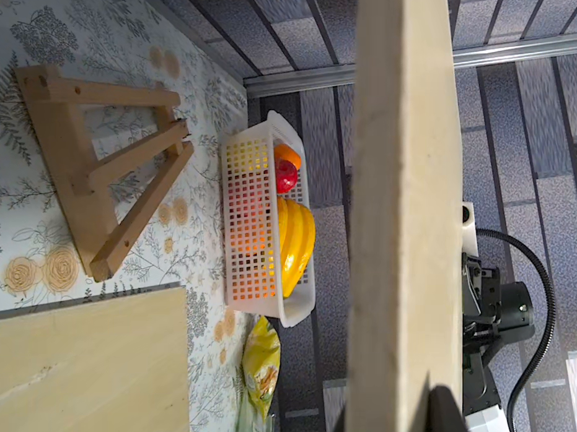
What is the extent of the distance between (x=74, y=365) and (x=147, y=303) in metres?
0.12

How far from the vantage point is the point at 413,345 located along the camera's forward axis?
0.240ft

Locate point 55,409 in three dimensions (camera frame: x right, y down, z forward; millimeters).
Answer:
(-189, 151, 437)

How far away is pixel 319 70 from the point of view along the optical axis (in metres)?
0.96

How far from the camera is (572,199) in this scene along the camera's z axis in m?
0.79

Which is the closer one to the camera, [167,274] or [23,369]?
[23,369]

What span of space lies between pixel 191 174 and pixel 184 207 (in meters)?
0.05

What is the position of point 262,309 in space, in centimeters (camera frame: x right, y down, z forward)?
(-3.2, 13.8, 73.1)

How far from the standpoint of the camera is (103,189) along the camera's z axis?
1.548ft

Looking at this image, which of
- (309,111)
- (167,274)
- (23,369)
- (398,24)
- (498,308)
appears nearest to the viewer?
(398,24)

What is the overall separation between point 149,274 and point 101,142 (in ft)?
0.53

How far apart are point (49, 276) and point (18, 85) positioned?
6.33 inches

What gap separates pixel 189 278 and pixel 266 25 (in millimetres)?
433

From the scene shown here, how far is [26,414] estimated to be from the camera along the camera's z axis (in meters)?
0.41

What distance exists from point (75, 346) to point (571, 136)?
91.6cm

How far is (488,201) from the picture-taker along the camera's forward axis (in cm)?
85.2

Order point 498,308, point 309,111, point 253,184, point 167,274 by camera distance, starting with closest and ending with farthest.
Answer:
point 498,308
point 167,274
point 253,184
point 309,111

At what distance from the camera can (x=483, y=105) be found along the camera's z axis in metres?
0.86

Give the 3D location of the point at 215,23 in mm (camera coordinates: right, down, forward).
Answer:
(-121, -321, 759)

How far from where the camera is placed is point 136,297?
553 mm

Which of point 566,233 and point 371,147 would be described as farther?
point 566,233

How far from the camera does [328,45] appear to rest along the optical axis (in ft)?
2.80

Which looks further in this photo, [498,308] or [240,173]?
[240,173]
